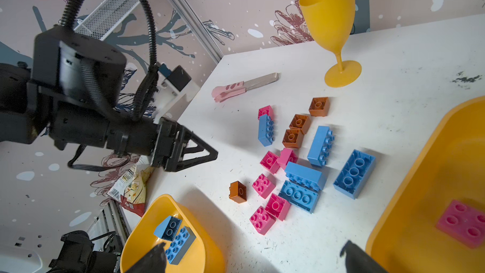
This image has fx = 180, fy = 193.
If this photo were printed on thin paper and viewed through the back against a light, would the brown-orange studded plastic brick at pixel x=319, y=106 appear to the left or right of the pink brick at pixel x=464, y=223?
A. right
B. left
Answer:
A
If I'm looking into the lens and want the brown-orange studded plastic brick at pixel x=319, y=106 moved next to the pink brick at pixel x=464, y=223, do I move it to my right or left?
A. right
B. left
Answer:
B
